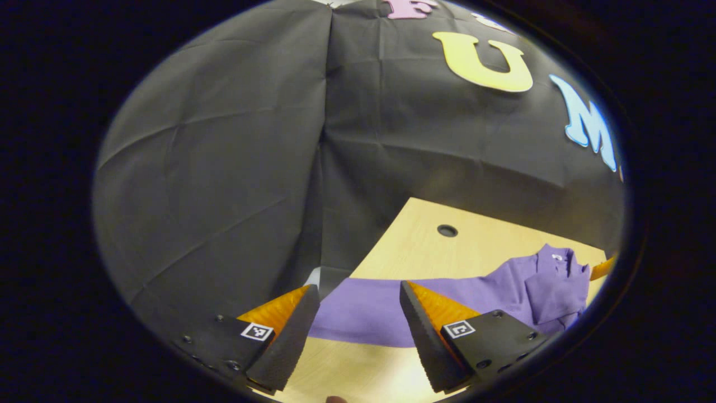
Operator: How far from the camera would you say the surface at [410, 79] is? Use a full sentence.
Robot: From where the picture was taken, the surface at [410, 79] is about 44.6 cm away.
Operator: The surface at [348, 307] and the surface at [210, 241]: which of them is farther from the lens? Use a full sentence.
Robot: In this photo, of the surface at [348, 307] and the surface at [210, 241], the more distant one is the surface at [210, 241].
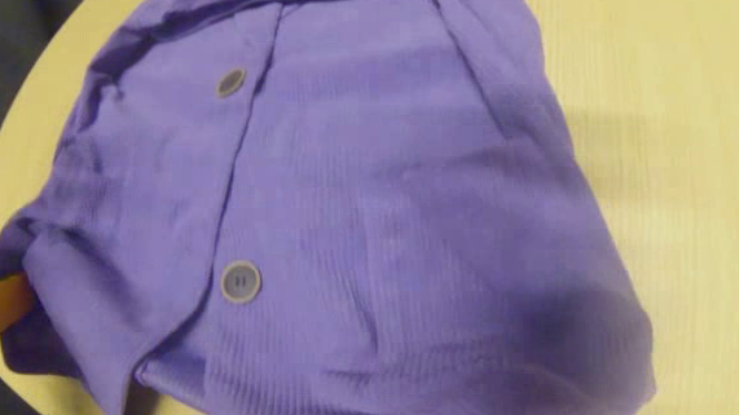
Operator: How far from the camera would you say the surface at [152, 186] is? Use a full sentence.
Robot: From where the picture was taken, the surface at [152, 186] is about 21.9 cm away.
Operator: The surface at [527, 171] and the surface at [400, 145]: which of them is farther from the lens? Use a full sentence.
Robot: In this photo, of the surface at [527, 171] and the surface at [400, 145], the more distant one is the surface at [400, 145].
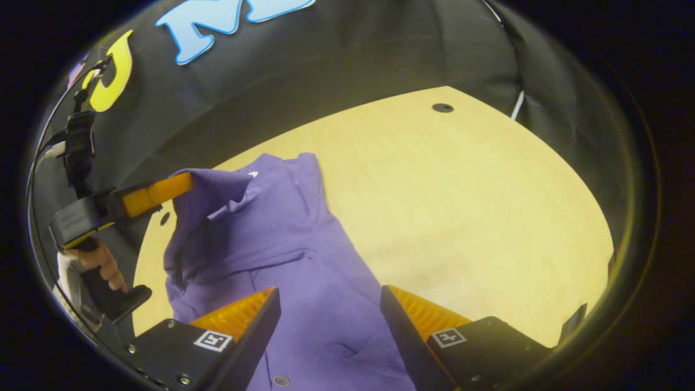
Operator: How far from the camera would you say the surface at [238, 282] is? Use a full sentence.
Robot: From where the picture was taken, the surface at [238, 282] is about 23.8 cm away.
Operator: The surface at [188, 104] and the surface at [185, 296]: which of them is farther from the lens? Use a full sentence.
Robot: In this photo, of the surface at [188, 104] and the surface at [185, 296], the more distant one is the surface at [188, 104].
